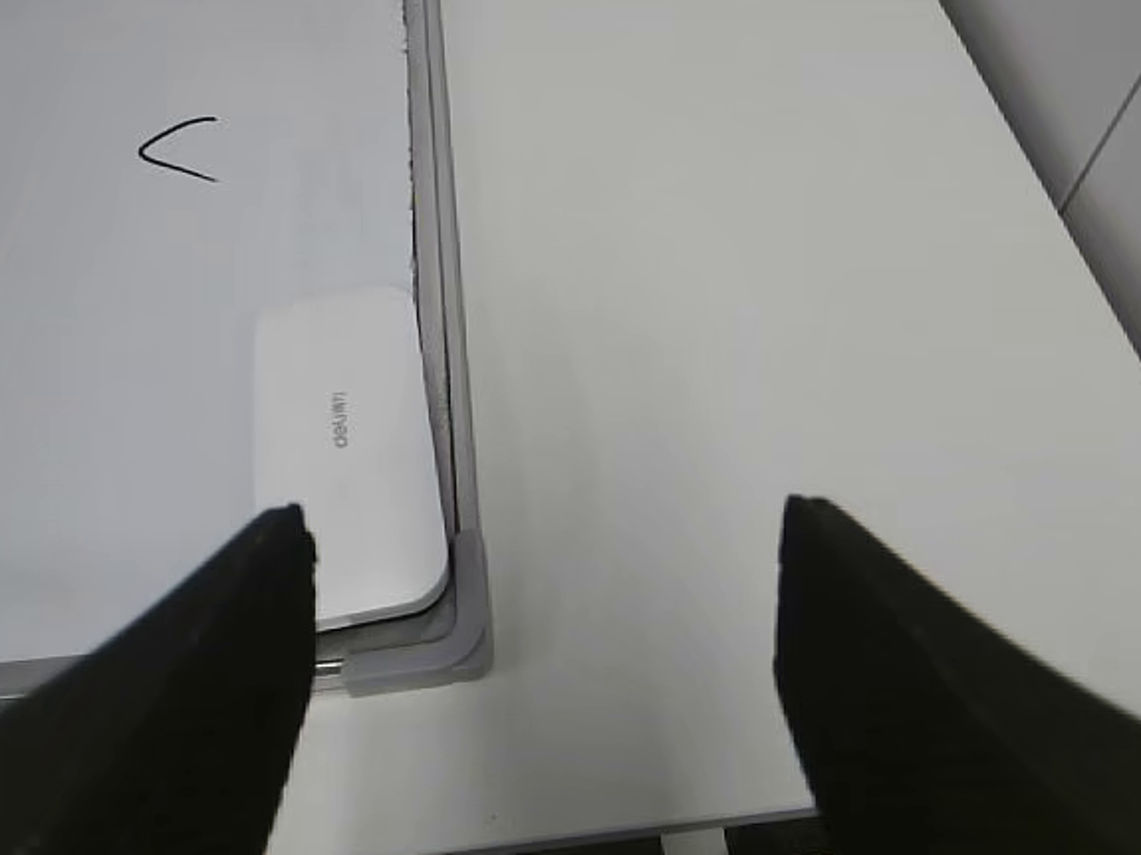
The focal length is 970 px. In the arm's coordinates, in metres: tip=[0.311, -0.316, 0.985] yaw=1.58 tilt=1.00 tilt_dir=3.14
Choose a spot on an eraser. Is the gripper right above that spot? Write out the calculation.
Eraser: pixel (352, 457)
Going straight down, the gripper lands at: (522, 821)
Error right in the image ≈ -0.060 m
Error up in the image ≈ 0.115 m
Image right, in the arm's axes = (cos(yaw), sin(yaw)) = (cos(1.58), sin(1.58)) = (-0.009, 1.000)
Image up, in the arm's axes = (-sin(yaw), cos(yaw)) = (-1.000, -0.009)
Move = error right * image right + error up * image up = -0.060 * (-0.009, 1.000) + 0.115 * (-1.000, -0.009) = (-0.114, -0.061) m
New position = tip + move = (0.311, -0.316) + (-0.114, -0.061) = (0.197, -0.377) m
Length of the move = sqrt((-0.114)^2 + (-0.061)^2) = 0.129 m
Lined up (within 0.02 m)? 0.129 >= 0.02, so no
